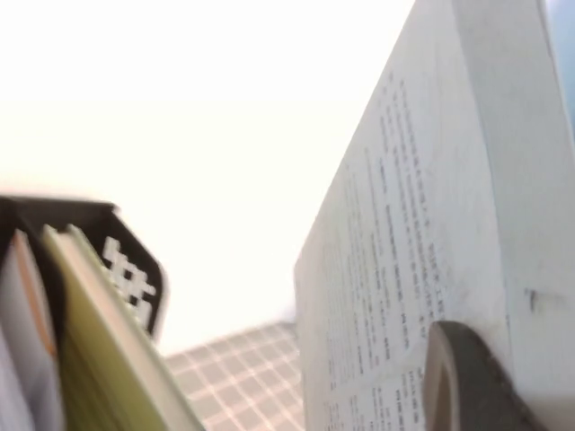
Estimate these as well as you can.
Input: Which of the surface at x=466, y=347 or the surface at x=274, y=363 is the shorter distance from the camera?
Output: The surface at x=466, y=347
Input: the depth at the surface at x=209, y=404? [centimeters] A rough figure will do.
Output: ~75 cm
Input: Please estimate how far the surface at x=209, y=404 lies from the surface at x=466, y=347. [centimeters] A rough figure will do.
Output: ~70 cm
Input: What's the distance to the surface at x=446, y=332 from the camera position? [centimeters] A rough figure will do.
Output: ~10 cm
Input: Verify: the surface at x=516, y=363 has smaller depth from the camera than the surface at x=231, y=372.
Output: Yep
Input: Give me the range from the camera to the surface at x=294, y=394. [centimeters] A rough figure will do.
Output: ~87 cm
